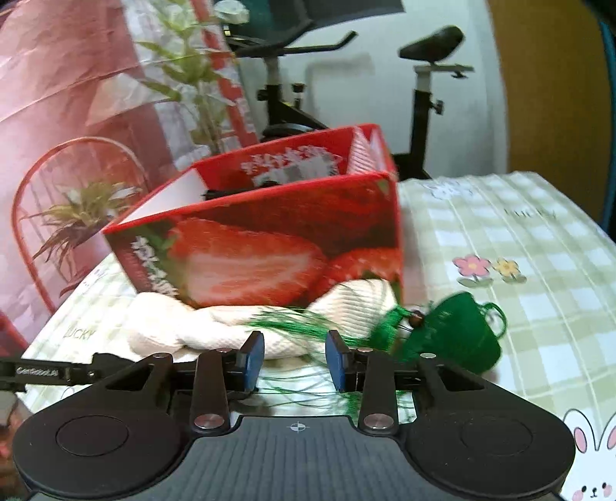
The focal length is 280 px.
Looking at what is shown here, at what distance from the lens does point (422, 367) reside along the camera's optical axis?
0.078 metres

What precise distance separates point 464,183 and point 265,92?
920 mm

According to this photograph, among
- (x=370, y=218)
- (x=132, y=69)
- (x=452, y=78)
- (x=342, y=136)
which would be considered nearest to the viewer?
(x=370, y=218)

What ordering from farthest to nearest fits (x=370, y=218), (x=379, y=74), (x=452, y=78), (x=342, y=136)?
(x=379, y=74), (x=452, y=78), (x=342, y=136), (x=370, y=218)

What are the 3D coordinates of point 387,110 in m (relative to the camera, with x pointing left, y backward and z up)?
(-0.409, -1.081, 0.699)

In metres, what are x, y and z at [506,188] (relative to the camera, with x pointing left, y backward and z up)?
(-0.360, -0.377, 0.137)

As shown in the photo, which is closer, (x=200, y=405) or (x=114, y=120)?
(x=200, y=405)

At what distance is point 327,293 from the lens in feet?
0.813

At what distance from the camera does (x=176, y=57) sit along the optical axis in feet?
2.230

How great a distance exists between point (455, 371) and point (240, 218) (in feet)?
0.610

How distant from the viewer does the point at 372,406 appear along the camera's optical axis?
62 mm

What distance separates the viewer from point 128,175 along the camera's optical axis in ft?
2.169

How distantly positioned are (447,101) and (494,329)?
3.767 feet

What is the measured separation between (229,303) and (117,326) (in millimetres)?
196

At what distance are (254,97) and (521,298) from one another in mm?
1225

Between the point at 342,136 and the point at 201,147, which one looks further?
the point at 201,147

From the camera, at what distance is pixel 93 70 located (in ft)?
1.565

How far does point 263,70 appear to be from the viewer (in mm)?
1035

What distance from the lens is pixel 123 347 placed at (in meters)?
0.301

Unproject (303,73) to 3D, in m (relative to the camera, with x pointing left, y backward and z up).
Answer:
(-0.040, -1.146, 0.937)

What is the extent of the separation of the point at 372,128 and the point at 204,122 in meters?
0.700

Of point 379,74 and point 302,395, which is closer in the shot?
point 302,395

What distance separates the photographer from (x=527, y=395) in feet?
0.447
